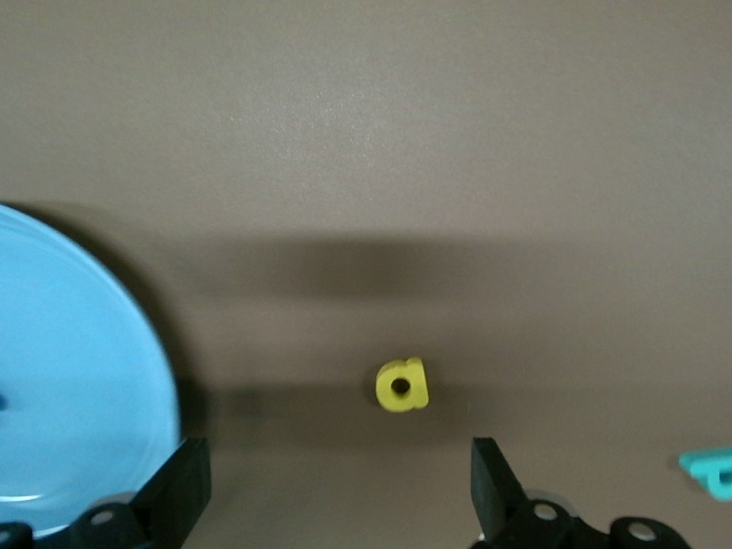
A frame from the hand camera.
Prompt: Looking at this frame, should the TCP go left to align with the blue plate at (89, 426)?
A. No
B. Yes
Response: B. Yes

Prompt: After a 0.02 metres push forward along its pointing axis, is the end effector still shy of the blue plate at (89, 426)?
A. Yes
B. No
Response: A. Yes

